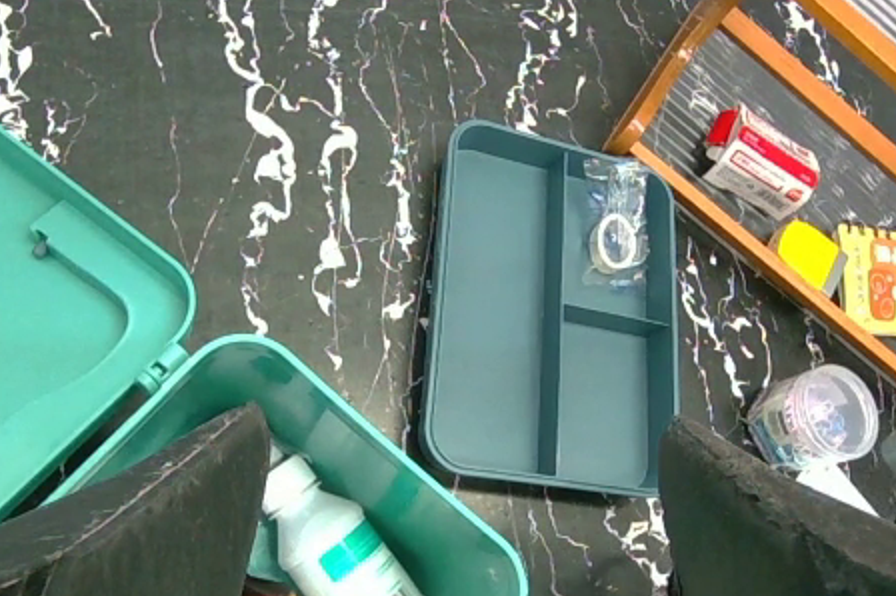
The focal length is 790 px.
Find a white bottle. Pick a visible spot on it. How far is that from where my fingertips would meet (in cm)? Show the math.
Where the fingertips would meet: at (458, 431), depth ≈ 14.9 cm
White bottle: at (333, 551), depth ≈ 35.2 cm
Forward = object depth - fingertip depth = 35.2 - 14.9 = 20.3 cm
Right of the fingertips ≈ -5.9 cm
Down from the fingertips ≈ 8.0 cm
Distance = sqrt(forward^2 + right^2 + down^2) = sqrt(20.3^2 + (-5.9)^2 + 8.0^2) = 22.6 cm
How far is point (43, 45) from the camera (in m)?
0.421
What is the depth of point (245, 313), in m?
0.418
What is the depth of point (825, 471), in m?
0.519
